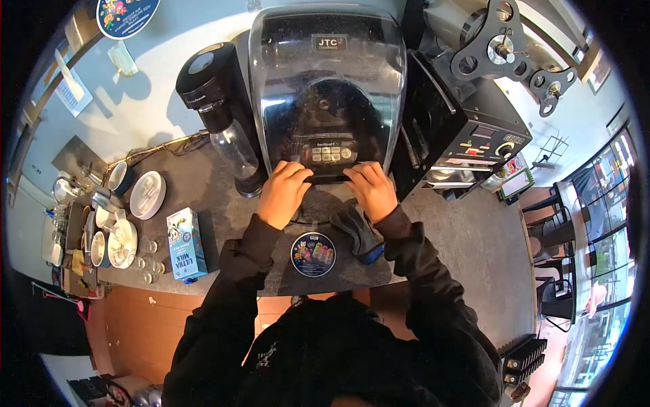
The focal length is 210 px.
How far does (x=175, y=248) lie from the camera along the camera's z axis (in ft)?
1.547

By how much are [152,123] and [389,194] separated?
0.866 m

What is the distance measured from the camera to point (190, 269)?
1.510 ft

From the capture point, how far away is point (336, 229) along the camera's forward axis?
551mm

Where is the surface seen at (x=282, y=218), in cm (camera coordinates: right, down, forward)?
(-6.9, 1.0, 33.9)

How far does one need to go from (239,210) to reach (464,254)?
0.718m

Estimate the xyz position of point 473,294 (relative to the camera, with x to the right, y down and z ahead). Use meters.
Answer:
(0.471, 0.262, 0.496)

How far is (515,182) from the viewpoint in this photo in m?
0.545

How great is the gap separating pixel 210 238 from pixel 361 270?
44.4cm

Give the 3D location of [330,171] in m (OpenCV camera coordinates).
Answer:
(0.011, -0.080, 0.408)

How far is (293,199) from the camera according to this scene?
338mm

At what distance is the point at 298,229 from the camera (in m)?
0.570

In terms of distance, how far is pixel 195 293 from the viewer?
50.6cm

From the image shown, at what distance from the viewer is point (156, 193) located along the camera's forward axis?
0.565 meters

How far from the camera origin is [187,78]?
0.820 feet

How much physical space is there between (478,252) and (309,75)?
29.38 inches
